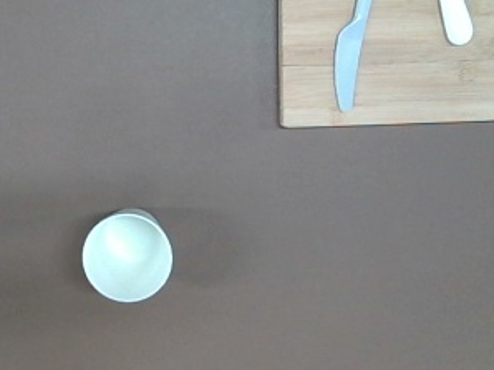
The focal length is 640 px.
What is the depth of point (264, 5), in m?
0.579
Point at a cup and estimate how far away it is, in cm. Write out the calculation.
Location: (128, 254)
Edges: (83, 255), (171, 255)
Span in the image = 171 - 83 = 88 px
Physical span ≈ 7.6 cm
Depth = focal length · physical span / span in the image = 640 · 7.6 / 88 = 55.3 cm
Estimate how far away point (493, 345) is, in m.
0.639
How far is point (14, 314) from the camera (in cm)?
63.8
